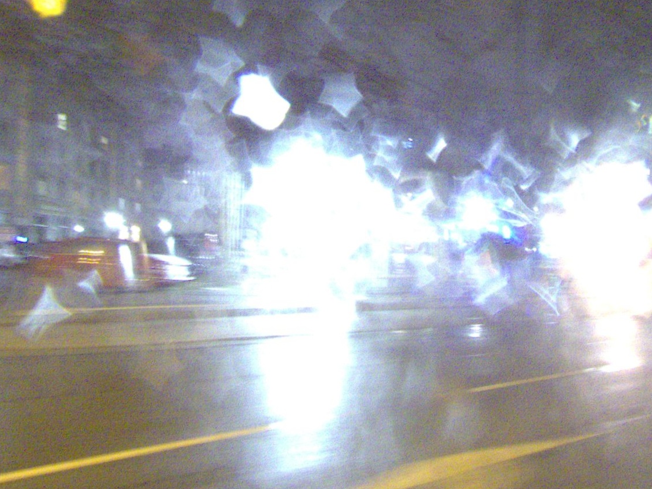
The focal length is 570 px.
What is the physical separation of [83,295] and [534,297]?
38.2 ft

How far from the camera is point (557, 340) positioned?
8259 mm

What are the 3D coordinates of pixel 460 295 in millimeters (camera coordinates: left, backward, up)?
(-3652, -15251, -1326)

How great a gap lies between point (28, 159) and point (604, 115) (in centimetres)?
4214

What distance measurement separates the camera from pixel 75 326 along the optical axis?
30.6 feet

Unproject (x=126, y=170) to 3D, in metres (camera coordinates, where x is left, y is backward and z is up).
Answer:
(24.32, -72.58, 8.82)

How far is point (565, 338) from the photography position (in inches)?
316

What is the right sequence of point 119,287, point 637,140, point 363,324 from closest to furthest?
point 363,324 → point 119,287 → point 637,140

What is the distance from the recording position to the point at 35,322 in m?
9.70

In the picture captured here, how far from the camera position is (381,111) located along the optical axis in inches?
1103

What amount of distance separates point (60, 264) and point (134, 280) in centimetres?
190

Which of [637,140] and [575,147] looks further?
[575,147]

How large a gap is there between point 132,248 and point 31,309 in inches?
206

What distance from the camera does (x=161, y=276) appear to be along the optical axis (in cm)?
1609

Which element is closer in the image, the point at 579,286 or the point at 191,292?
the point at 191,292

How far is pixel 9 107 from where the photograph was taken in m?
43.5

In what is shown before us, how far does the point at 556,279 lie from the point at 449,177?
5210 millimetres

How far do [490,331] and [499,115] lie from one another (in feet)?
37.2

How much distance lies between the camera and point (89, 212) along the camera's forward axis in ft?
198

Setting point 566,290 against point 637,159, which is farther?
point 637,159

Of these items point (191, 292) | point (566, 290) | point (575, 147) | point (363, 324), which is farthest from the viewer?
point (575, 147)

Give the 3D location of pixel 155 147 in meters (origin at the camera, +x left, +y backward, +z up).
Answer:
(11.03, -38.34, 6.08)

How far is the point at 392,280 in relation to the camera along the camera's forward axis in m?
17.7
